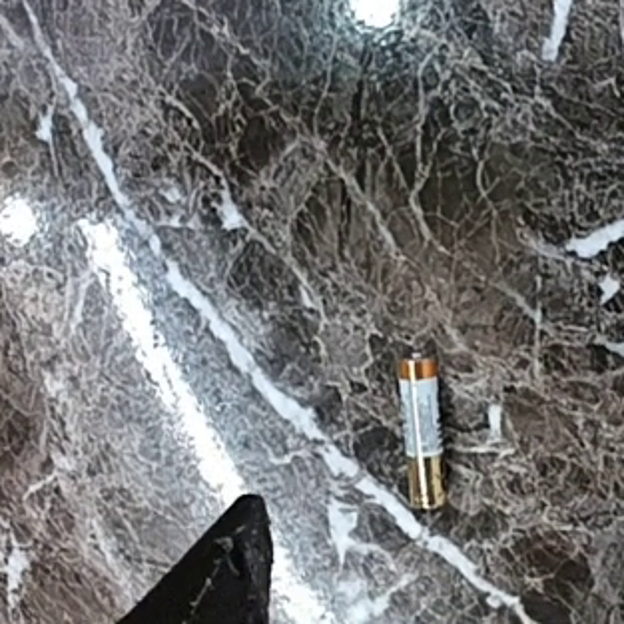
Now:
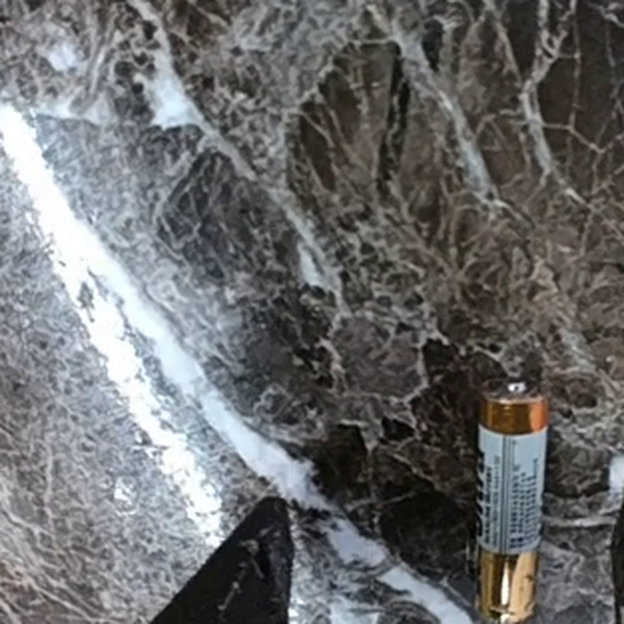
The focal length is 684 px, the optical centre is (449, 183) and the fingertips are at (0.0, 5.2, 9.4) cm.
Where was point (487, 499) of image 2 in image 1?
[406, 422]
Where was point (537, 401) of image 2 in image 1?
[428, 361]
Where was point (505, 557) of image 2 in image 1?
[419, 459]
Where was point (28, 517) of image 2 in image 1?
[150, 457]
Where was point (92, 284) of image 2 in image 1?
[192, 313]
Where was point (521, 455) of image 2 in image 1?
[419, 392]
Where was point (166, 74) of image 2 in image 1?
[228, 202]
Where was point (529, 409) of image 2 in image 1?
[422, 365]
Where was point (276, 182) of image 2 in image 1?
[286, 254]
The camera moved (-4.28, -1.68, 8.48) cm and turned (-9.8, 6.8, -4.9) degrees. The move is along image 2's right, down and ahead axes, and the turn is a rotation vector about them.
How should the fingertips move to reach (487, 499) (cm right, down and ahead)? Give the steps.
Match in image 1: (406, 422)
Lens distortion: large, but it mostly cancels out here
Corrected for the turn = (406, 422) rotated by (9.8, -6.8, 4.9) degrees = (312, 292)
Parallax in y = 292 - 499 = -207 px
Pixels from centre = 292 - 183 = 109 px
Depth = (focal length * move down - pixels from centre * move ahead) / parallax = (684 * (-1.68) - 109 * 8.48) / (-207) = (-1149.12 - 924.32) / (-207) = -2073.44 / (-207) = 10.0 cm
Right of the camera ~ 0.6 cm
Down from the camera ~ 5.0 cm
Offset = (right, down, depth) - fingertips = (0.6, 5.0, 10.0) - (0.0, 5.2, 9.4) = (0.6, -0.2, 0.6) cm
Between the fingers? maybe
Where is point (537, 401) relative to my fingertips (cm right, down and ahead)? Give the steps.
Match in image 1: (428, 361)
Lens distortion: small
Corrected for the turn = (428, 361) rotated by (9.8, -6.8, 4.9) degrees = (338, 236)
Parallax in x = 338 - 537 = -199 px
Pixels from centre = 338 - 449 = -111 px
Depth = (focal length * move right - pixels from centre * move ahead) / parallax = (684 * (-4.28) - (-111) * 8.48) / (-199) = (-2927.52 - (-941.28)) / (-199) = -1986.24 / (-199) = 10.0 cm
Right of the camera = (x - centre x) * depth / focal length = (537 - 449) * 10.0 / 684 = 1.3 cm
Down from the camera = (y - centre y) * depth / focal length = (401 - 183) * 10.0 / 684 = 3.2 cm
Offset = (right, down, depth) - fingertips = (1.3, 3.2, 10.0) - (0.0, 5.2, 9.4) = (1.3, -2.0, 0.6) cm
Between the fingers? maybe
